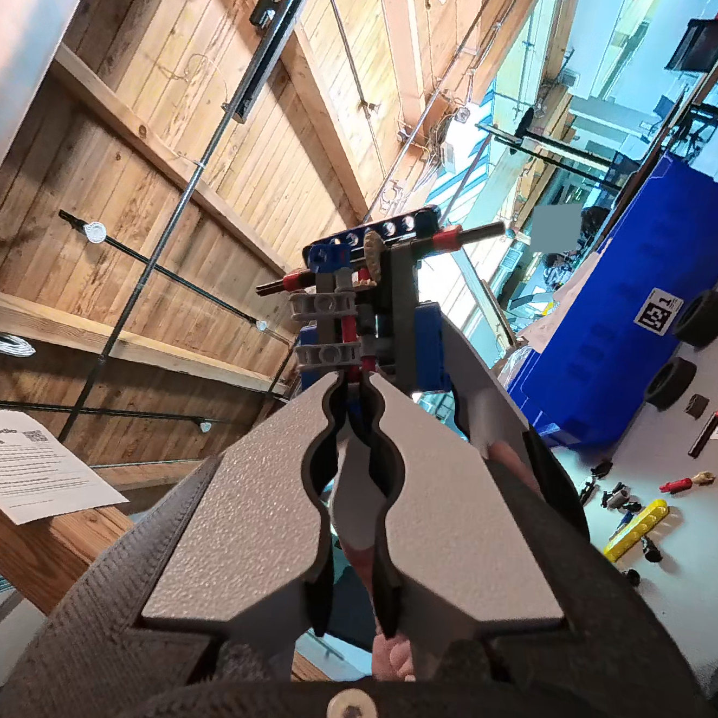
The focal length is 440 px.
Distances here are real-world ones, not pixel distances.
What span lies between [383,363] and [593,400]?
13.42 inches

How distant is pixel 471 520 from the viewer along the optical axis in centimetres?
7.7

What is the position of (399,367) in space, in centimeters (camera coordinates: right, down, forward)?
(1.4, 0.4, 15.4)

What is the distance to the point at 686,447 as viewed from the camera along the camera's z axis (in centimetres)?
28.5

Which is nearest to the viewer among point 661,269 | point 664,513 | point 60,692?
point 60,692

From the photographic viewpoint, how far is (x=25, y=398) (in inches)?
115.23

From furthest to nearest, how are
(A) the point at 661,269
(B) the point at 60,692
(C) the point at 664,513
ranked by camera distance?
(A) the point at 661,269 > (C) the point at 664,513 > (B) the point at 60,692

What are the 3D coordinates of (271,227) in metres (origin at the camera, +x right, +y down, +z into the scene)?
(-0.860, -1.247, 4.427)

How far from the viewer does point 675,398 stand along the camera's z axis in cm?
34.8

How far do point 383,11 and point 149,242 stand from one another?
3070mm

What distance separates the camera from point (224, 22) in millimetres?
3037

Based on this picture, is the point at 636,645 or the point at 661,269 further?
the point at 661,269

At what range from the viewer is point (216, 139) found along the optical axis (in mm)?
2779

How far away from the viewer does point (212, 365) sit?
4129 millimetres

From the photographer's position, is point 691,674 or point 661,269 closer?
point 691,674

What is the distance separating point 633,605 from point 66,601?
8.5 centimetres

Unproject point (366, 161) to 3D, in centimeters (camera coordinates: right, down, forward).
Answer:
(7.1, -219.9, 528.4)

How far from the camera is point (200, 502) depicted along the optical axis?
8.0 cm

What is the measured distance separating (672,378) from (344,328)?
31.6cm

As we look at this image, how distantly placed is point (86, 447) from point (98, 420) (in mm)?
257

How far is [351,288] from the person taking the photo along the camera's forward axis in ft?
0.546

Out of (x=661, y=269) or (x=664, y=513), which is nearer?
(x=664, y=513)

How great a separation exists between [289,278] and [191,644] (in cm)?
14.7
